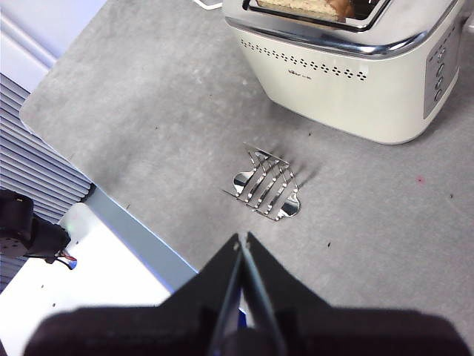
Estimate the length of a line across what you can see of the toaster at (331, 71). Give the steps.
Actual size ~ 24.4 cm
Endpoints: (253, 71), (458, 71)
Apparent size = 458 - 253 = 205 px
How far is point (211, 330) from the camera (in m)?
0.068
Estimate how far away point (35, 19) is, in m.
1.239
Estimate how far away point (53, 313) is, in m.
0.568
